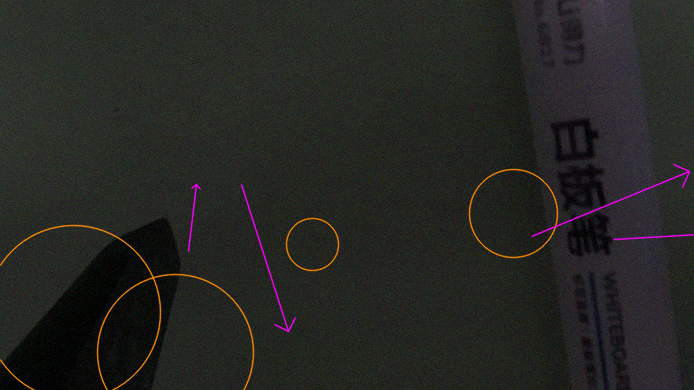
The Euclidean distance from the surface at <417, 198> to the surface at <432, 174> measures 4 mm.
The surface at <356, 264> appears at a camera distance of 133 mm.
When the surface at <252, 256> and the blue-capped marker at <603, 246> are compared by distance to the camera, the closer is the blue-capped marker at <603, 246>.
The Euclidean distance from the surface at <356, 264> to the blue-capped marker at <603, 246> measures 40 mm.
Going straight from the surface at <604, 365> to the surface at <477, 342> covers 23 mm.
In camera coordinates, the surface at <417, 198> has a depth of 131 mm.
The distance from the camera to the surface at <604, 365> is 115 mm.
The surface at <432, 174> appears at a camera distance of 130 mm.
